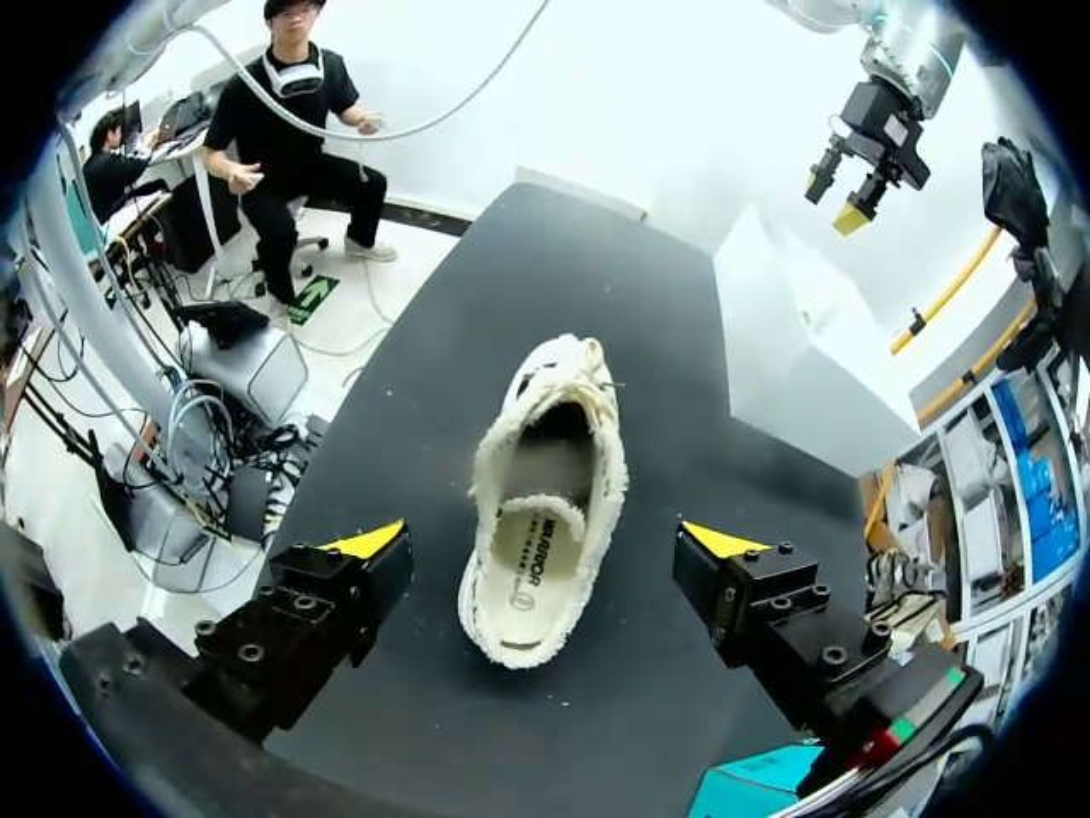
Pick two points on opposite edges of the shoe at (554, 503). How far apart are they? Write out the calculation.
True size ≈ 8.0 cm
Endpoints: (472, 494), (621, 511)
Size in the image = √((621 - 472)² + (511 - 494)²) = 150 px
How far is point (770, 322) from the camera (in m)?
0.358
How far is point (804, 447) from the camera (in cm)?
38.9
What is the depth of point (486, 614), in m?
0.186
